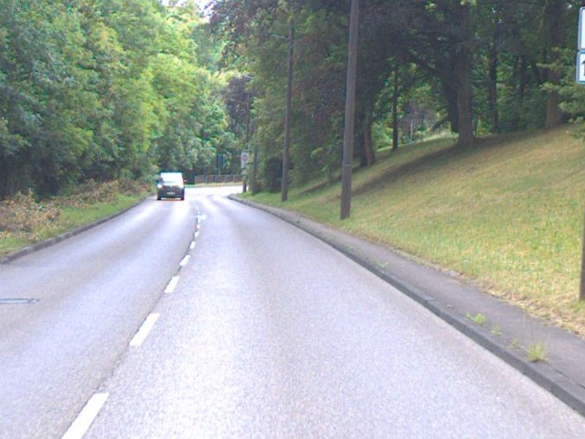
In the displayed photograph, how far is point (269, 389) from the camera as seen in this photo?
34.1 feet

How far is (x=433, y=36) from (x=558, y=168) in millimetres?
22201

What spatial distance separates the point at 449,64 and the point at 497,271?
1707 inches

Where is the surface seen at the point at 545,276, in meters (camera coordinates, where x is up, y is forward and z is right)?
(-0.70, 18.18, 3.28)

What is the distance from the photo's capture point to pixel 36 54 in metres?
44.0

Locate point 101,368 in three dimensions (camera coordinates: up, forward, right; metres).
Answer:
(-1.16, 11.48, -1.56)

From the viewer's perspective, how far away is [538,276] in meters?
18.4

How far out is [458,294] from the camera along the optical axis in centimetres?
1784

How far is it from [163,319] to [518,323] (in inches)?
157

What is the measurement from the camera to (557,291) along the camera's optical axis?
16853mm

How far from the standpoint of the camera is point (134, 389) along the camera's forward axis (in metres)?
10.4

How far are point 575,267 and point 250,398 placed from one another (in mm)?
9382

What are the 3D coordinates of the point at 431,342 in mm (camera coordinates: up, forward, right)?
(-1118, 13465, 1332)

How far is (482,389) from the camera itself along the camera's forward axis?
10404 mm

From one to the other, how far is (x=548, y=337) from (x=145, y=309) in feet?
18.6

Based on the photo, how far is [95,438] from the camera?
333 inches

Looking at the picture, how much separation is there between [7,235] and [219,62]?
31.5 metres

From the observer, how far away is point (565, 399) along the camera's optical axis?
9786mm
